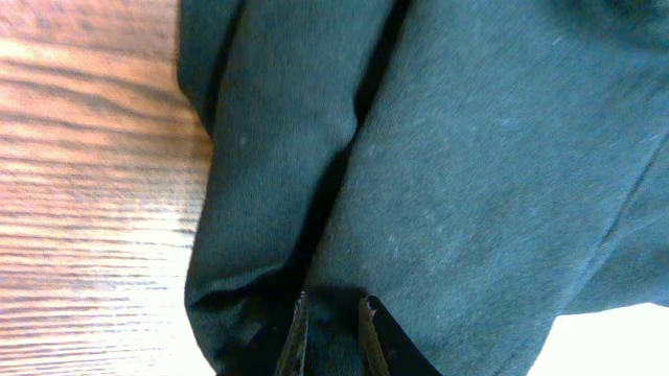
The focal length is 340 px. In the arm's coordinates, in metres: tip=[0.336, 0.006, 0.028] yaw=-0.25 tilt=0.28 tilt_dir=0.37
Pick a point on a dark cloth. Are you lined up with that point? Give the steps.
Dark cloth: pixel (458, 116)
Going straight down, the gripper lands at: (311, 249)
Gap right in the image ≈ 0.041 m
Gap up in the image ≈ 0.052 m
Image right, in the arm's axes = (cos(yaw), sin(yaw)) = (cos(-0.25), sin(-0.25)) = (0.969, -0.247)
Image up, in the arm's axes = (-sin(yaw), cos(yaw)) = (0.247, 0.969)
Move = gap right × image right + gap up × image up = 0.041 × (0.969, -0.247) + 0.052 × (0.247, 0.969) = (0.053, 0.040) m
Goal = tip + move = (0.336, 0.006) + (0.053, 0.040) = (0.389, 0.046) m
Length of the move = √(0.053² + 0.040²) = 0.066 m
Lined up (within 0.02 m)? 0.066 ≥ 0.02, so no
